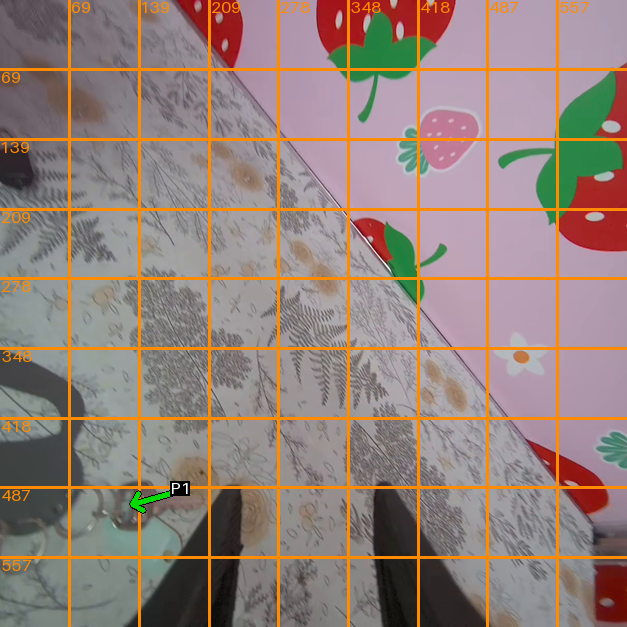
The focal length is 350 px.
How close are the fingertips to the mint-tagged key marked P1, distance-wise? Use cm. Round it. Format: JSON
{"answer_cm": 17}
